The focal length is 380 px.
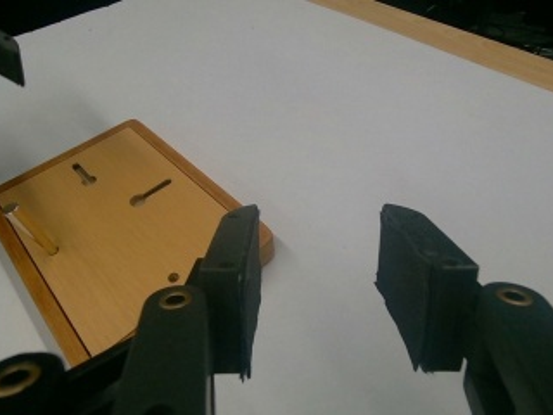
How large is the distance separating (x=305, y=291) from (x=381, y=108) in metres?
0.19

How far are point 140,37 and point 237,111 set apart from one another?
0.19m

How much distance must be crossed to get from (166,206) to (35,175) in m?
0.11

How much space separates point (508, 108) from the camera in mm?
315

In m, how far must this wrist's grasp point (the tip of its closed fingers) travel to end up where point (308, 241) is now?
0.13

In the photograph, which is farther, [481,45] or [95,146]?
[481,45]

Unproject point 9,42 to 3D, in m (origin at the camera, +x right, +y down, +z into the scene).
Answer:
(-0.146, -0.090, 0.208)

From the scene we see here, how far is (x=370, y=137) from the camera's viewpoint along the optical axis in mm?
300

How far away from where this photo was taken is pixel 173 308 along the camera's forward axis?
0.07 meters

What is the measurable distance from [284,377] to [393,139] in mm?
199

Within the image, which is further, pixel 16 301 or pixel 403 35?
pixel 403 35

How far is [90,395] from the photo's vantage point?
0.200 feet

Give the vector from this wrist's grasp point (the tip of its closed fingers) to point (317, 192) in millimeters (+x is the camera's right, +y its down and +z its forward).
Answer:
(17, -17, 154)

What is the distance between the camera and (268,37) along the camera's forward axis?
41.9 centimetres

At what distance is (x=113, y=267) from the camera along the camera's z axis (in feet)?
0.70

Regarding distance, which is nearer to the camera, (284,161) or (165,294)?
(165,294)

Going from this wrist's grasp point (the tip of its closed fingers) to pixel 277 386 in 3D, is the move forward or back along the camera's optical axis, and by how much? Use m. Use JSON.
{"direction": "forward", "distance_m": 0.074}

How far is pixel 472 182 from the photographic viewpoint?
0.26m

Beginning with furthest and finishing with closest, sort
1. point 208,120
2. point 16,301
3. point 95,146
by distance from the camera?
point 208,120 > point 95,146 > point 16,301

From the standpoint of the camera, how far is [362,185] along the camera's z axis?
0.880 feet

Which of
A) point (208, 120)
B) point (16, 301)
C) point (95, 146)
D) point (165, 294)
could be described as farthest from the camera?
point (208, 120)

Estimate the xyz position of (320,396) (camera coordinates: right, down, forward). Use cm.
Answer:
(2.2, 9.2, 18.2)

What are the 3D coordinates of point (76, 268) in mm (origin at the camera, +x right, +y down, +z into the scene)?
(-113, 35, 215)

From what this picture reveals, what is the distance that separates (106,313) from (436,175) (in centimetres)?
23.1

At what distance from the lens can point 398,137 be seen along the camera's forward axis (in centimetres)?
29.9

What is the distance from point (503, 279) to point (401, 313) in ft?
0.55

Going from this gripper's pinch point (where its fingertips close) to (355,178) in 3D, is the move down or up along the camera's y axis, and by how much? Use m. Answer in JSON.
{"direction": "up", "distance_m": 0.027}
